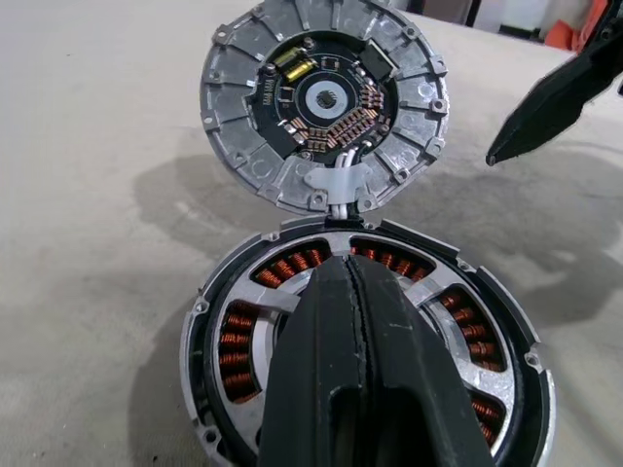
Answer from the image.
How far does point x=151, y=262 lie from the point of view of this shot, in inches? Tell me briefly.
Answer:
Close to 5.6 inches.
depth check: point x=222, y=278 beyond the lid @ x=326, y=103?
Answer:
no
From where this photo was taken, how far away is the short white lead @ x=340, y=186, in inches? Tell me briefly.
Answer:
Depth: 5.3 inches.
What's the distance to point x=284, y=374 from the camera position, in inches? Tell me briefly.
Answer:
Looks like 2.5 inches.
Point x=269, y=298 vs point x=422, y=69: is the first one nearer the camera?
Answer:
yes
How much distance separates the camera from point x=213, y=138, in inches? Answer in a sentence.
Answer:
It's roughly 5.4 inches from the lens.
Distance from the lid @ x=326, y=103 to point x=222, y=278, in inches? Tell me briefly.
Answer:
Somewhere around 3.0 inches.
